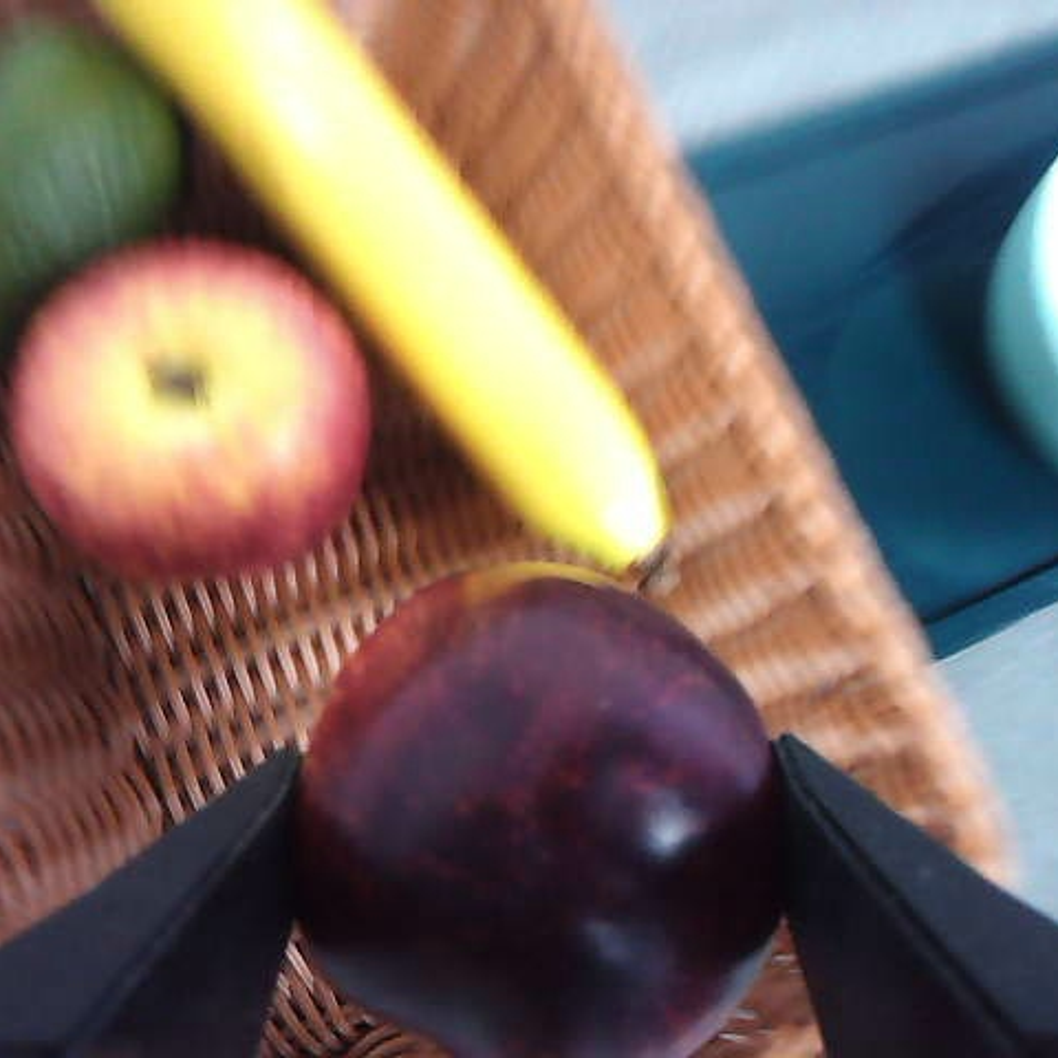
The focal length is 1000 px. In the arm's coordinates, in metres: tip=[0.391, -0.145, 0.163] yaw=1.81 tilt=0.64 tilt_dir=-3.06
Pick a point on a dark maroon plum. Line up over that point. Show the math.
Dark maroon plum: pixel (536, 814)
Going straight down, the gripper lands at: (549, 770)
Gap right in the image ≈ -0.004 m
Gap up in the image ≈ -0.005 m
Image right, in the arm's axes = (cos(yaw), sin(yaw)) = (cos(1.81), sin(1.81)) = (-0.237, 0.972)
Image up, in the arm's axes = (-sin(yaw), cos(yaw)) = (-0.972, -0.237)
Move = gap right × image right + gap up × image up = -0.004 × (-0.237, 0.972) + (-0.005) × (-0.972, -0.237) = (0.006, -0.003) m
New position = tip + move = (0.391, -0.145) + (0.006, -0.003) = (0.397, -0.148) m
Length of the move = √(0.006² + (-0.003)²) = 0.007 m
Already lined up (within 0.02 m)? 0.007 < 0.02, so yes
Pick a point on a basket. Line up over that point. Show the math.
Basket: pixel (47, 710)
Going straight down, the gripper lands at: (549, 770)
Gap right in the image ≈ -0.095 m
Gap up in the image ≈ 0.017 m
Image right, in the arm's axes = (cos(yaw), sin(yaw)) = (cos(1.81), sin(1.81)) = (-0.237, 0.972)
Image up, in the arm's axes = (-sin(yaw), cos(yaw)) = (-0.972, -0.237)
Move = gap right × image right + gap up × image up = -0.095 × (-0.237, 0.972) + 0.017 × (-0.972, -0.237) = (0.006, -0.096) m
New position = tip + move = (0.391, -0.145) + (0.006, -0.096) = (0.397, -0.241) m
Length of the move = √(0.006² + (-0.096)²) = 0.096 m
Already lined up (within 0.02 m)? 0.096 ≥ 0.02, so no
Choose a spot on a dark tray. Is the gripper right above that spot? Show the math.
Dark tray: pixel (865, 214)
Going straight down, the gripper lands at: (549, 770)
Gap right in the image ≈ 0.112 m
Gap up in the image ≈ 0.168 m
Image right, in the arm's axes = (cos(yaw), sin(yaw)) = (cos(1.81), sin(1.81)) = (-0.237, 0.972)
Image up, in the arm's axes = (-sin(yaw), cos(yaw)) = (-0.972, -0.237)
Move = gap right × image right + gap up × image up = 0.112 × (-0.237, 0.972) + 0.168 × (-0.972, -0.237) = (-0.190, 0.069) m
New position = tip + move = (0.391, -0.145) + (-0.190, 0.069) = (0.201, -0.076) m
Length of the move = √((-0.190)² + 0.069²) = 0.202 m
Lined up (within 0.02 m)? 0.202 ≥ 0.02, so no
